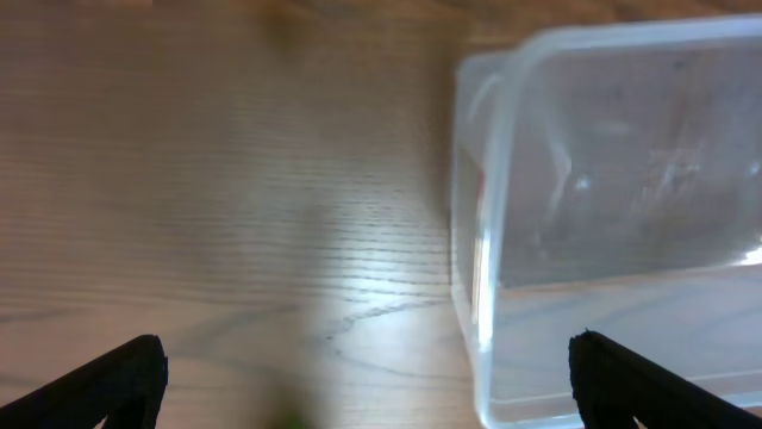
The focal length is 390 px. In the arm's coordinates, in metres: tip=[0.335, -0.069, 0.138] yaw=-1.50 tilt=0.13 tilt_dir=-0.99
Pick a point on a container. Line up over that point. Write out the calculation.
Container: pixel (607, 154)
Going straight down, the gripper lands at: (352, 176)
Offset right in the image: about 0.164 m
Offset up in the image: about 0.011 m
Image right, in the arm's axes = (cos(yaw), sin(yaw)) = (cos(-1.50), sin(-1.50)) = (0.071, -0.997)
Image up, in the arm's axes = (-sin(yaw), cos(yaw)) = (0.997, 0.071)
Move = offset right * image right + offset up * image up = 0.164 * (0.071, -0.997) + 0.011 * (0.997, 0.071) = (0.023, -0.163) m
Goal = tip + move = (0.335, -0.069) + (0.023, -0.163) = (0.358, -0.232) m
Length of the move = sqrt(0.023^2 + (-0.163)^2) = 0.165 m
Lined up already (within 0.02 m)? 0.165 >= 0.02, so no
